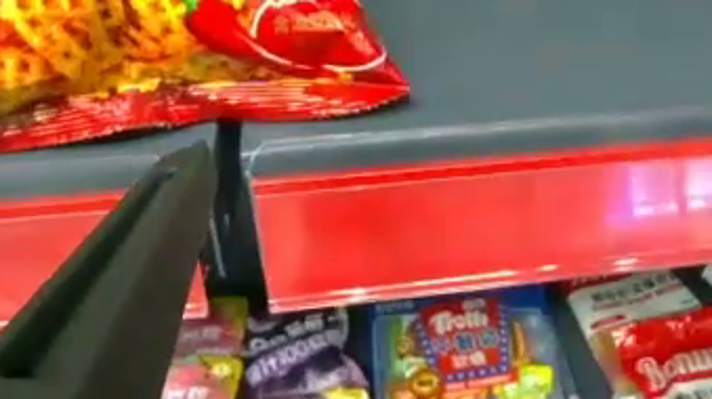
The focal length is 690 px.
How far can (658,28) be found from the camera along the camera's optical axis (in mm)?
227

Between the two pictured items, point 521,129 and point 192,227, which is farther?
point 521,129

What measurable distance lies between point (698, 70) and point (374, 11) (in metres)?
0.11

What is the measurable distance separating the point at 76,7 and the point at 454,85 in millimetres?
104

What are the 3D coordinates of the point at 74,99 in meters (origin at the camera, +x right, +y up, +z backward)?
(-0.077, 0.028, -0.200)

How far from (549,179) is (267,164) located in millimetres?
78

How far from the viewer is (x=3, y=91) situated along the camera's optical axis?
0.19 m

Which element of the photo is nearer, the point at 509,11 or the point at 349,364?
the point at 509,11

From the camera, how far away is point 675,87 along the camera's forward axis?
20.2 cm

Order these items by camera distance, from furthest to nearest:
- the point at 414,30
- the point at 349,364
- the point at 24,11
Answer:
the point at 349,364 → the point at 414,30 → the point at 24,11

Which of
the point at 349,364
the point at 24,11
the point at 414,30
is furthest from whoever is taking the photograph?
the point at 349,364

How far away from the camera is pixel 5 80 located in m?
0.19

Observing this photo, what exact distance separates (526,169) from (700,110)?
0.06 m

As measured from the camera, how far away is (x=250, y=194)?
0.19 meters

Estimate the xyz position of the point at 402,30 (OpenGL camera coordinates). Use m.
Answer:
(0.016, 0.058, -0.236)

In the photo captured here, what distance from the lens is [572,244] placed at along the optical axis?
0.19 meters

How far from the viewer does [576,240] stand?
193 mm

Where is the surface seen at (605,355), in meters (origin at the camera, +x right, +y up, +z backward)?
(0.203, -0.128, -0.544)

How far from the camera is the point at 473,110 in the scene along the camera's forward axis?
199 mm

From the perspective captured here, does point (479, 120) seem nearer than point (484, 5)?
Yes

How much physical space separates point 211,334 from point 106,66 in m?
0.41

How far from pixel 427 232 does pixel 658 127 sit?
2.87 inches

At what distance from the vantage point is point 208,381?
543 millimetres
